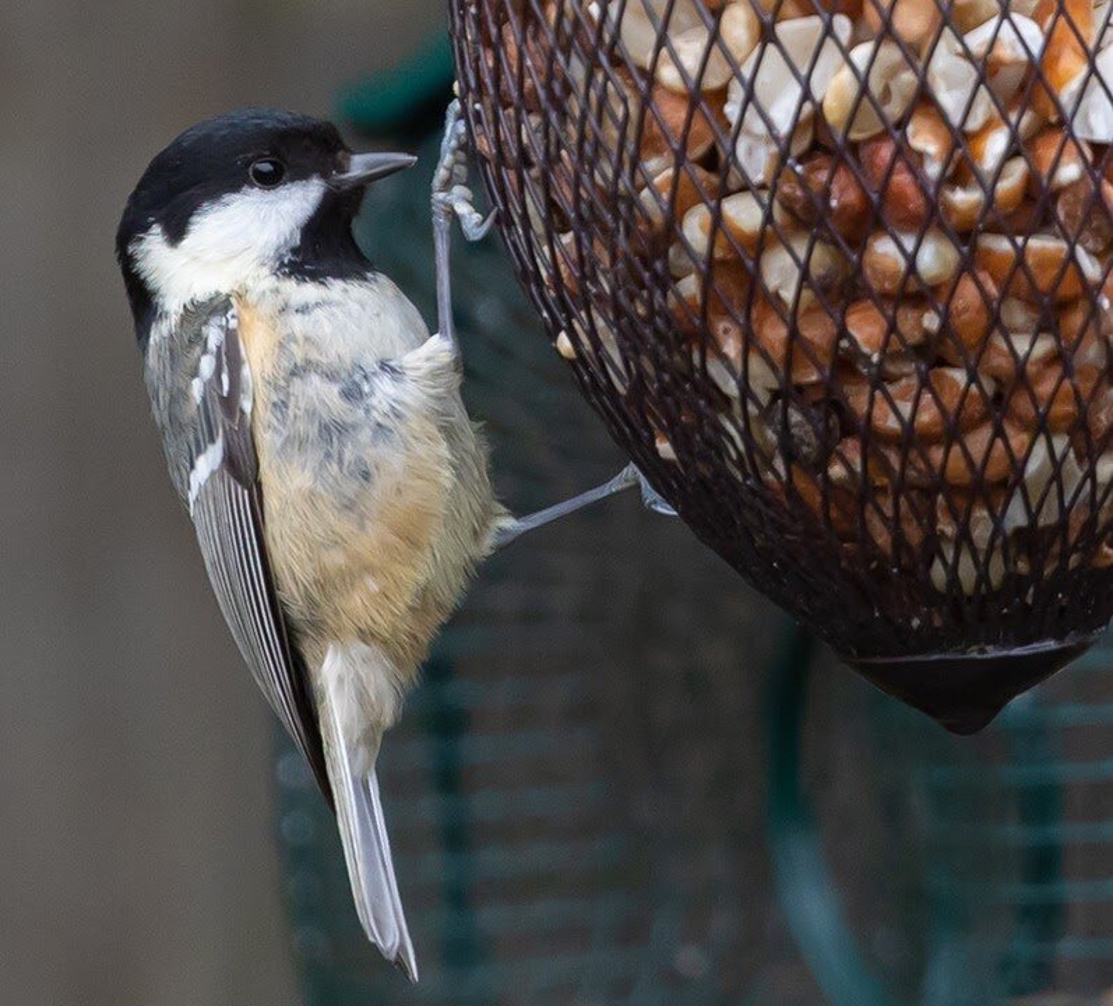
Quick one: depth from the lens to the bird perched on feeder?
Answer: 304 millimeters
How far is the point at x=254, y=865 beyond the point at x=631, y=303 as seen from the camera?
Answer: 137 millimeters
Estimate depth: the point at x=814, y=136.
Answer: 227 millimeters
